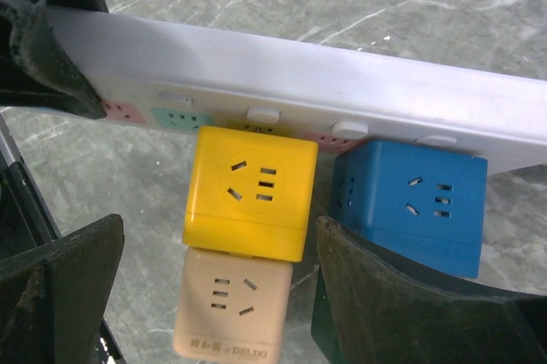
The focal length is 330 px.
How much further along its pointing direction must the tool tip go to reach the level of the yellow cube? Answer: 2.1 cm.
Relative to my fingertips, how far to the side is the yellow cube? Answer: Right by 1.6 cm.
